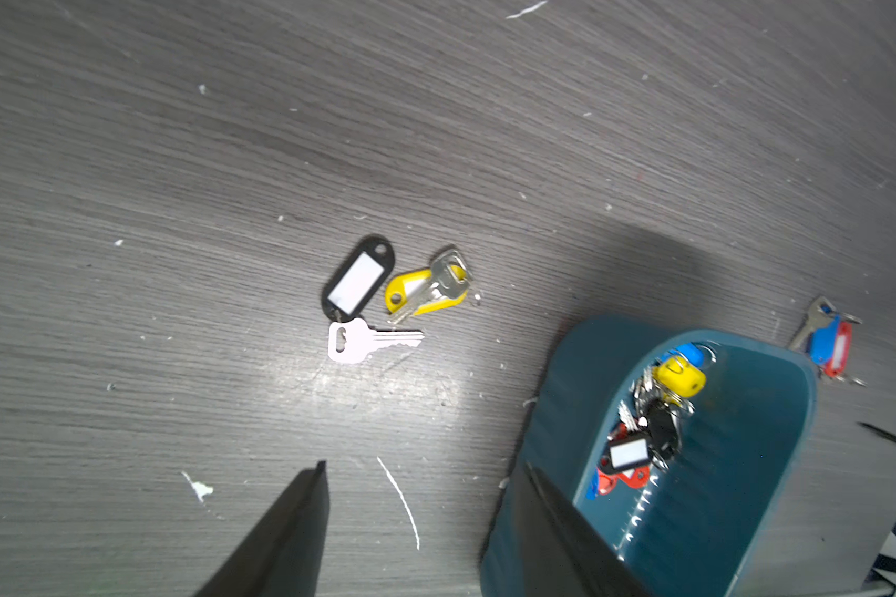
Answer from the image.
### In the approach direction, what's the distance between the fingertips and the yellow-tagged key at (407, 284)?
Close to 11.3 cm.

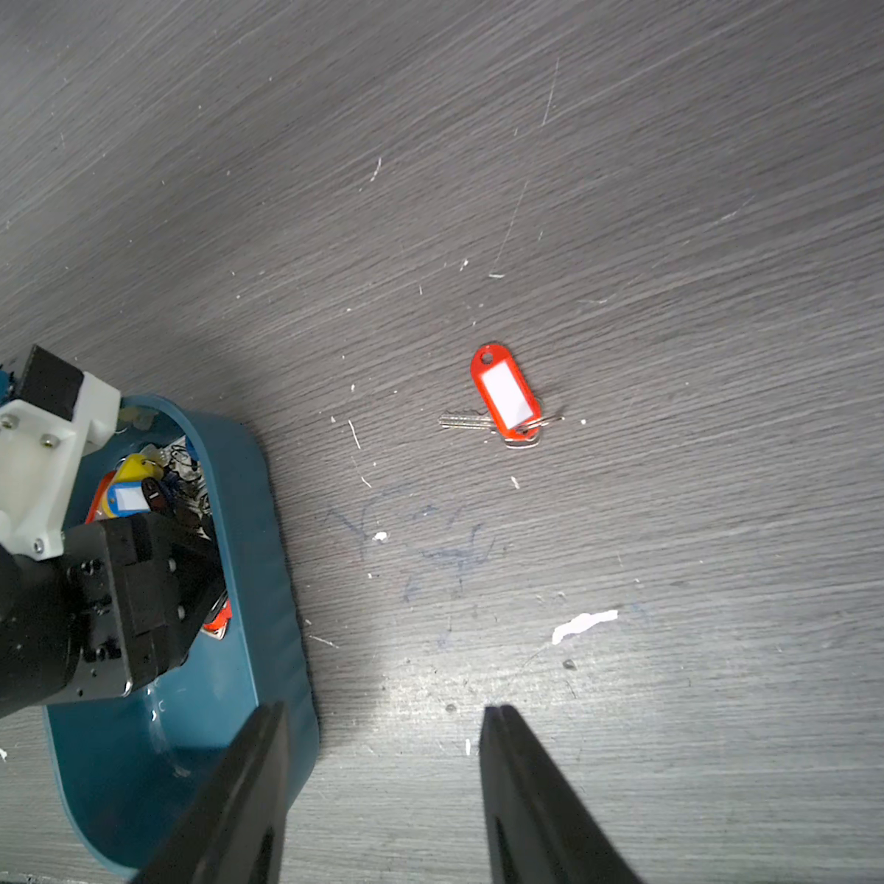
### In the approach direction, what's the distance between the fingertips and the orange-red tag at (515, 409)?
Close to 16.5 cm.

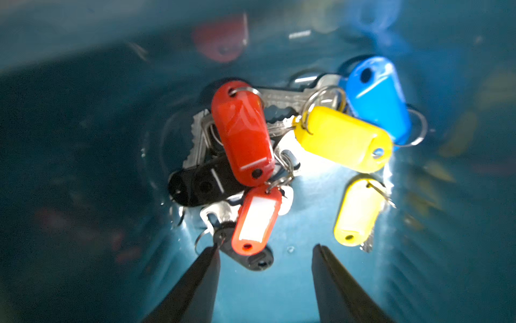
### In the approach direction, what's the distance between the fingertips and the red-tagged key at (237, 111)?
Close to 1.5 cm.

